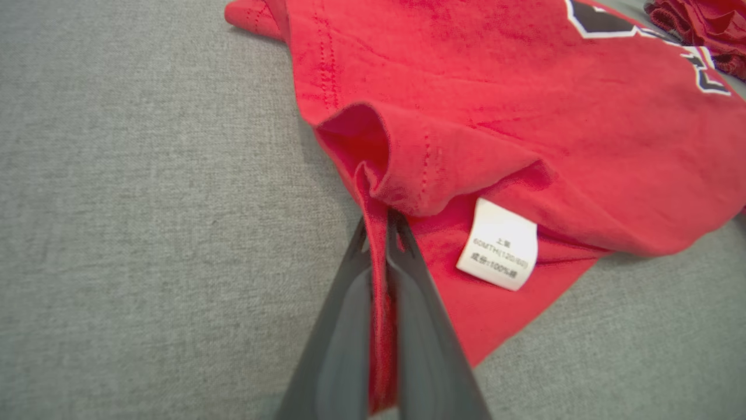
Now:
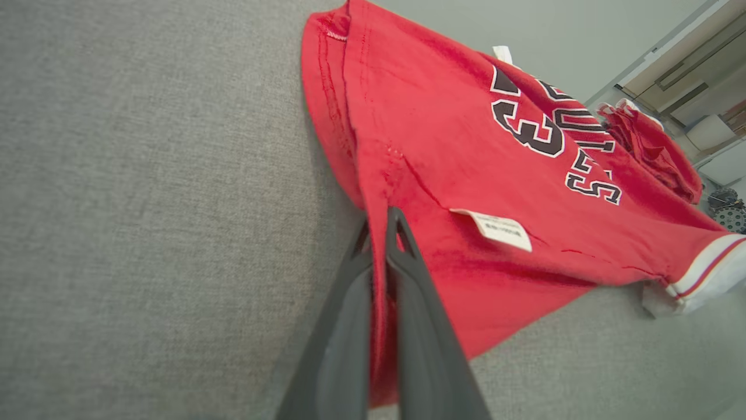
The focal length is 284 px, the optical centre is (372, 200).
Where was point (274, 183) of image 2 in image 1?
[196, 182]
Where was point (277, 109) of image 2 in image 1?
[193, 92]
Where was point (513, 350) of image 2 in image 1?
[562, 322]
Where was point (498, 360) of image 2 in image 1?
[541, 341]
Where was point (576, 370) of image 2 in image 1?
[658, 329]
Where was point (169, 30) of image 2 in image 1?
[64, 40]
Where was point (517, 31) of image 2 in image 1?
out of view
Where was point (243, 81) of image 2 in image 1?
[150, 71]
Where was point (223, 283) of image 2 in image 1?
[147, 319]
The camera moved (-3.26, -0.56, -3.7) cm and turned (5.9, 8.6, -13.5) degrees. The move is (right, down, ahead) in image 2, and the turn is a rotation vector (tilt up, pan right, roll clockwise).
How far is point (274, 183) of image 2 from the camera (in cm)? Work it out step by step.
Match in image 1: (196, 182)
Lens distortion: small
Corrected for the turn = (196, 182) rotated by (-5.9, -8.6, 13.5) degrees = (140, 161)
Disparity in x = 140 - 274 = -134 px
Pixels from centre = 140 - 372 = -232 px
Depth = (focal length * move right - pixels from centre * move ahead) / disparity = (284 * (-3.26) - (-232) * (-3.7)) / (-134) = (-925.84 - 858.4) / (-134) = -1784.24 / (-134) = 13.3 cm
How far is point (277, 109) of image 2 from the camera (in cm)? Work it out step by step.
Match in image 1: (193, 92)
Lens distortion: small
Corrected for the turn = (193, 92) rotated by (-5.9, -8.6, 13.5) degrees = (167, 69)
Disparity in x = 167 - 277 = -110 px
Pixels from centre = 167 - 372 = -205 px
Depth = (focal length * move right - pixels from centre * move ahead) / disparity = (284 * (-3.26) - (-205) * (-3.7)) / (-110) = (-925.84 - 758.5) / (-110) = -1684.34 / (-110) = 15.3 cm
